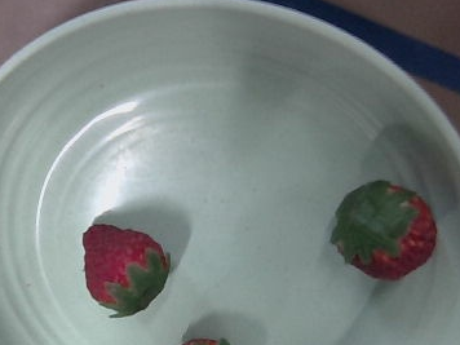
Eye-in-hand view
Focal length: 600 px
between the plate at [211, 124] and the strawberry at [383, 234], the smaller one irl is the strawberry.
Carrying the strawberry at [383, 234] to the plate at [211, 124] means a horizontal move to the left in the frame.
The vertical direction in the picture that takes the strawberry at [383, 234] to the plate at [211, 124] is up.
